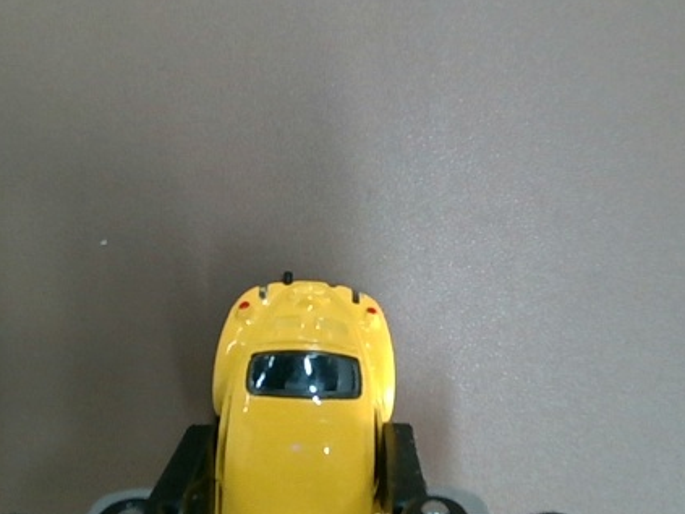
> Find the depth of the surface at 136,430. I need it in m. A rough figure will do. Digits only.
0.17
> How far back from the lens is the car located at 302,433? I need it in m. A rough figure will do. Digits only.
0.13
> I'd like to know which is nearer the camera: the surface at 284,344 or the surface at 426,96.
surface at 284,344
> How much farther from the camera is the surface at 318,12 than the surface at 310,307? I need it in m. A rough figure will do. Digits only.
0.03
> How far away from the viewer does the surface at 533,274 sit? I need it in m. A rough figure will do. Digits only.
0.17
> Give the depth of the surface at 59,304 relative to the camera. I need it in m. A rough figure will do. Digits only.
0.17
